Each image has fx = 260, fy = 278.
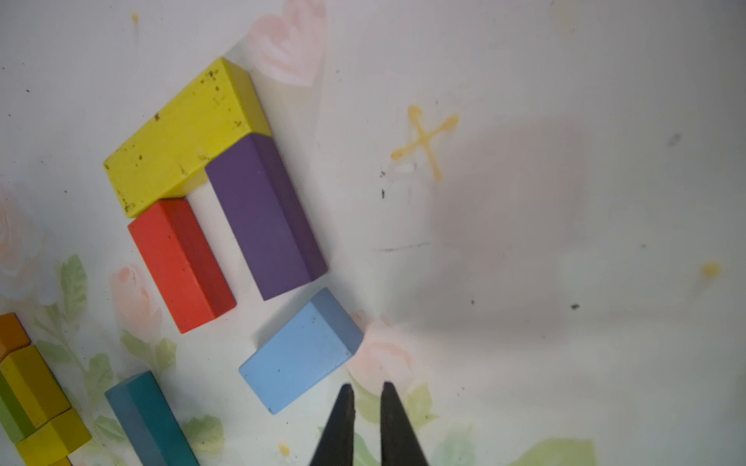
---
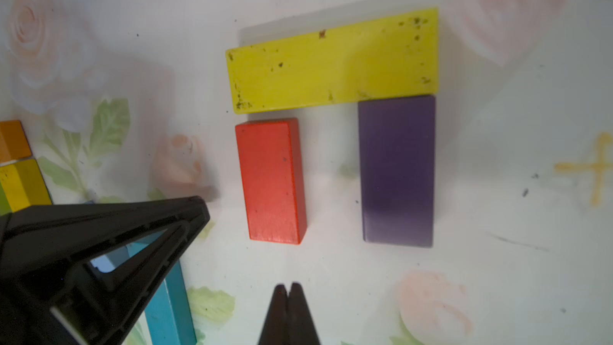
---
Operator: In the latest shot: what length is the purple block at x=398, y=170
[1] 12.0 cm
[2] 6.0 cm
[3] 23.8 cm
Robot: 2
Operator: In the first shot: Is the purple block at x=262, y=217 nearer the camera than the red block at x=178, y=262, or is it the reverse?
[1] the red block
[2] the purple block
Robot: 2
